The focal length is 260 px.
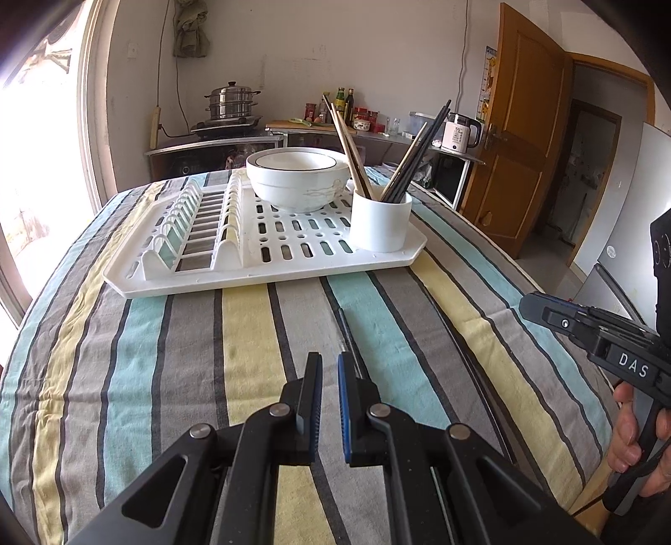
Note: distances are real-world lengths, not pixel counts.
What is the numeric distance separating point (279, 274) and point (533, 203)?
213.7 centimetres

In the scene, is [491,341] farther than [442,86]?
No

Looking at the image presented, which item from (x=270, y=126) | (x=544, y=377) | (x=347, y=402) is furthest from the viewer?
(x=270, y=126)

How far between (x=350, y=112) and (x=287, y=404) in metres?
1.68

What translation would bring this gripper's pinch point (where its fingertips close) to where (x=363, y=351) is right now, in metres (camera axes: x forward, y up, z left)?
(0.068, -0.011, -0.025)

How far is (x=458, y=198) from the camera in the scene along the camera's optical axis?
1.34 metres

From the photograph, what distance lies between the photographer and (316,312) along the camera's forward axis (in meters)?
0.22

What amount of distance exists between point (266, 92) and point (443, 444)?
1.76 meters

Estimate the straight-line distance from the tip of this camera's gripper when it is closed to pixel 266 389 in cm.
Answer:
6.5

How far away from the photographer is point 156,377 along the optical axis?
0.503ft

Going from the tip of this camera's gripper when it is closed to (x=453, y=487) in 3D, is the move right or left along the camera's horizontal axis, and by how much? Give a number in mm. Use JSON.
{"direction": "right", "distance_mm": 34}

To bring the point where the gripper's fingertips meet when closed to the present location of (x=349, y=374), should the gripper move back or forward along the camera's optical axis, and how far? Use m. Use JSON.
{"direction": "back", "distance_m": 0.030}

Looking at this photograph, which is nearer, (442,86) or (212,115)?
(212,115)

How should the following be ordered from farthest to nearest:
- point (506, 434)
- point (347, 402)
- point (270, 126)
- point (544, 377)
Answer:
point (270, 126), point (544, 377), point (506, 434), point (347, 402)

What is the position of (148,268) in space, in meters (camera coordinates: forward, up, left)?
(0.208, 0.024, 0.183)

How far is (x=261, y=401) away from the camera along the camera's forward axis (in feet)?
0.52

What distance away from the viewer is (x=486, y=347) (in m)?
0.21

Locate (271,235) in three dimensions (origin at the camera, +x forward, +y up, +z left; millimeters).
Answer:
(303, 70, 75)

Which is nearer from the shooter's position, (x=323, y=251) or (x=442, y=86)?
(x=323, y=251)

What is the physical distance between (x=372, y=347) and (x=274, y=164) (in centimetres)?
31.0

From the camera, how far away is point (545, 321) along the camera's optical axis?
0.13 m

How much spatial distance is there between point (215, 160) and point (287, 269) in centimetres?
128.2

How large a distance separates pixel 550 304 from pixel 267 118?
5.586ft

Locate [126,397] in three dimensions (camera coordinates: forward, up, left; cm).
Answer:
(13.4, -7.8, 15.5)

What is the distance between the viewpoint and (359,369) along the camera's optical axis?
7.26 inches

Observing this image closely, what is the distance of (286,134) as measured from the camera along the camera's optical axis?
1045 mm

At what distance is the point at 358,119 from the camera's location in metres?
1.29
